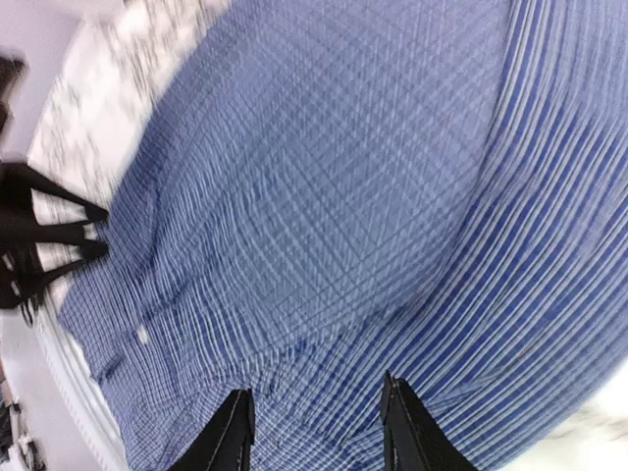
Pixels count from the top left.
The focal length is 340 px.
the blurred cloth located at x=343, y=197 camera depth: 17 centimeters
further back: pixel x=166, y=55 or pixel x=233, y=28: pixel x=166, y=55
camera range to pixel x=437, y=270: 15 centimeters
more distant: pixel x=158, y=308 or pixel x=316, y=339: pixel x=158, y=308
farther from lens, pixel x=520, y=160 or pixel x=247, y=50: pixel x=247, y=50
